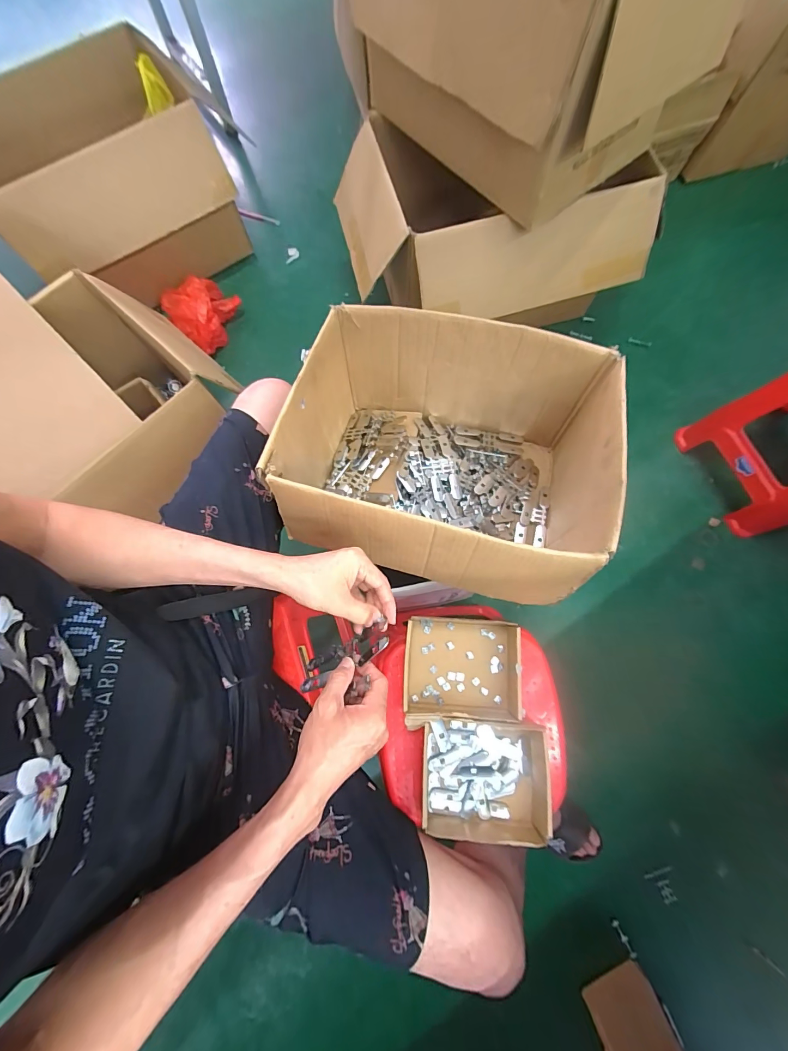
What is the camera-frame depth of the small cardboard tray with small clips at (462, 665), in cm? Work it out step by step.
Opposite edges: (404, 673), (520, 673)
Actual size across the line of sight ≈ 17.6 cm
Size in the image = 520 − 404 = 116 px
Focal length ≈ 370 px
Distance = focal length × actual size / size in the image = 370 × 17.6 / 116 = 56.1 cm
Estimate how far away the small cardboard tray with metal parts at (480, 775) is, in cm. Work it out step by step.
Opposite edges: (422, 783), (550, 783)
Actual size across the line of sight ≈ 17.9 cm
Size in the image = 550 − 422 = 128 px
Distance = focal length × actual size / size in the image = 370 × 17.9 / 128 = 51.7 cm
